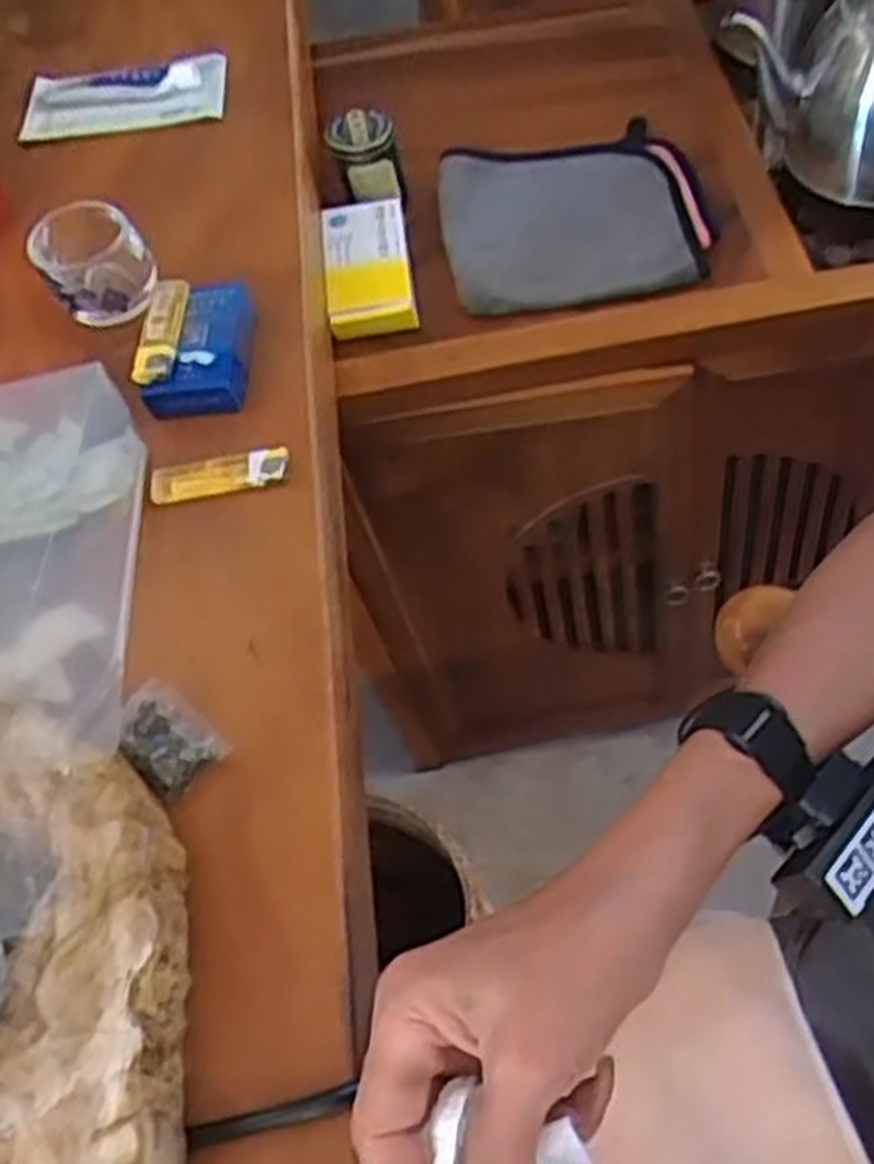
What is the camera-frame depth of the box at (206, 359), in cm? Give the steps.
Edges: (201, 285), (200, 416)
Real span across the view ≈ 8.1 cm
Span in pixels = √((201 − 200)² + (416 − 285)²) = 131 px
Focal length ≈ 1060 px
Depth = focal length × real span ÷ span in pixels = 1060 × 8.1 ÷ 131 = 65.5 cm
